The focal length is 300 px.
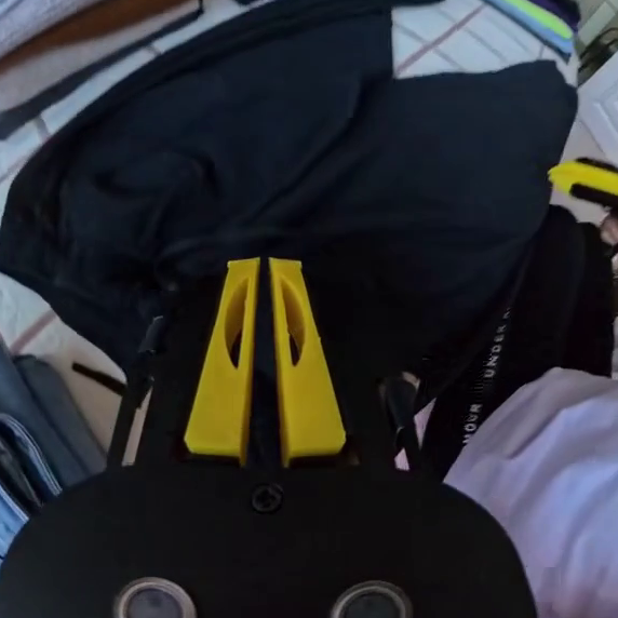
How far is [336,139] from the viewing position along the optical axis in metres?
0.356

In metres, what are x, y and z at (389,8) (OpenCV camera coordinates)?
(0.216, -0.631, 0.443)

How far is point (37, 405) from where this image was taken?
8.08 inches

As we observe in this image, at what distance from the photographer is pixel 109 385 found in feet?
0.958

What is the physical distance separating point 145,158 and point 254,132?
14.3cm

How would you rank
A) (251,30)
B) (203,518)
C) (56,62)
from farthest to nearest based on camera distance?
(251,30) > (56,62) > (203,518)

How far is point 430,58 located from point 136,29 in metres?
0.555

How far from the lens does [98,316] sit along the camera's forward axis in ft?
0.906

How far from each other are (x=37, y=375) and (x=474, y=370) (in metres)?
0.672

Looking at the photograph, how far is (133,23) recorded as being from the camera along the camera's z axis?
272 millimetres

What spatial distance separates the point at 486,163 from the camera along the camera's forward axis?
0.428 metres

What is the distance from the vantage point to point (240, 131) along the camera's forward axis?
33.3 centimetres

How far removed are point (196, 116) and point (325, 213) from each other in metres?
0.215

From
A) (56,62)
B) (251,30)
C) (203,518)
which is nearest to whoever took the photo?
(203,518)

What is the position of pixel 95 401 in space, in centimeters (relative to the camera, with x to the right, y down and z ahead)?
(-23.8, 11.6, 28.6)

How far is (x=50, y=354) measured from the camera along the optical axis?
27.9cm

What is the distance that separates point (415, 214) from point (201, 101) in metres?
0.324

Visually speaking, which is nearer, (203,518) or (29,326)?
(203,518)

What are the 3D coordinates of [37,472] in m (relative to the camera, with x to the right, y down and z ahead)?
(-0.216, 0.151, 0.168)

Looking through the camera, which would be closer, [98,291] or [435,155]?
[98,291]

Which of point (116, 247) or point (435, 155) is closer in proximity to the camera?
point (116, 247)

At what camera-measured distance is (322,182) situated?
0.343m

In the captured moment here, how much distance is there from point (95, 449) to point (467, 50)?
98.4cm
